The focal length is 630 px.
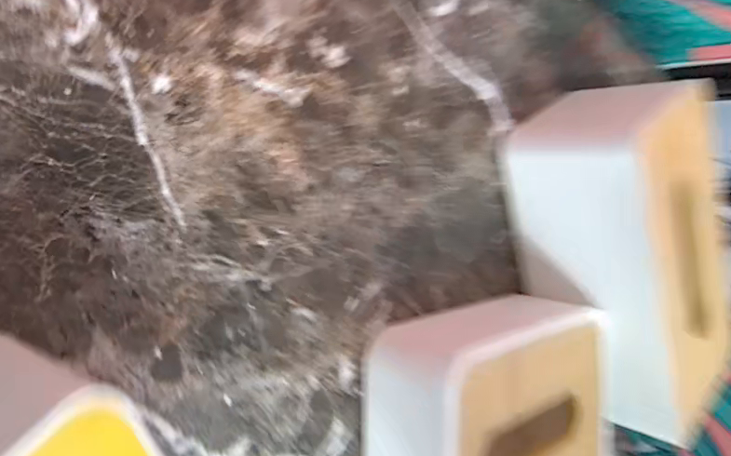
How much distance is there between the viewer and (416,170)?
39.2 centimetres

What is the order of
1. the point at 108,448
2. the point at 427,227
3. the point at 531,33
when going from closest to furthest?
the point at 108,448 → the point at 427,227 → the point at 531,33

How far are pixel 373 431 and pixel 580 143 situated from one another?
213mm

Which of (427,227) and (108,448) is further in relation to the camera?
(427,227)

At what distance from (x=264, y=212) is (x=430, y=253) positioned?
13.6cm

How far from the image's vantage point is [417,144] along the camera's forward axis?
39.3cm

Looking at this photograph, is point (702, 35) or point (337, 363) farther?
point (702, 35)

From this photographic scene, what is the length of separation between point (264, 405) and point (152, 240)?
101 mm

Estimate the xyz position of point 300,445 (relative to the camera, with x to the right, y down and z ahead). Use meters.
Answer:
(-0.037, 0.103, 0.339)

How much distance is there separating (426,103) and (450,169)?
0.046 meters

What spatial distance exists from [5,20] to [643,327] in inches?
15.86

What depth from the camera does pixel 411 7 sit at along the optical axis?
379mm

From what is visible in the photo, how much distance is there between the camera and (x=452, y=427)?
0.330 meters

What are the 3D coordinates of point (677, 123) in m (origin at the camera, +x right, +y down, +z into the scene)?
(0.203, -0.068, 0.435)

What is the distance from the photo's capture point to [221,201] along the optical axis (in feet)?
0.952

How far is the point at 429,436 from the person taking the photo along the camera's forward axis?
13.13 inches

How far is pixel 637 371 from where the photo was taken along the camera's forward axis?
0.452m

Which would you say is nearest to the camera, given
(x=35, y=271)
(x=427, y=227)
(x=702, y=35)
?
(x=35, y=271)

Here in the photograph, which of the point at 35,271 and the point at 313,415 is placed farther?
the point at 313,415

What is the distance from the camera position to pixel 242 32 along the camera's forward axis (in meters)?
0.291

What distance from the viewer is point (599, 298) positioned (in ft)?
1.468

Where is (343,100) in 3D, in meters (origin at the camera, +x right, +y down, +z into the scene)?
(-0.014, -0.068, 0.343)

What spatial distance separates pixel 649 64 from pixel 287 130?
0.476m
